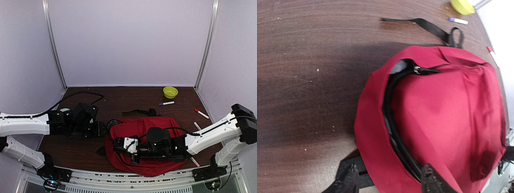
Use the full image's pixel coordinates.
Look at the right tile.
Question: Still short of the student bag near 450,113 after the jaws advance 170mm straight ahead? Reply YES or NO.
Answer: NO

Question: If I want the jaws centered on the student bag near 450,113 vertically in the wrist view, how far up or down do I go in mm? Roughly is fine. Use signs: + is up.
Answer: 4

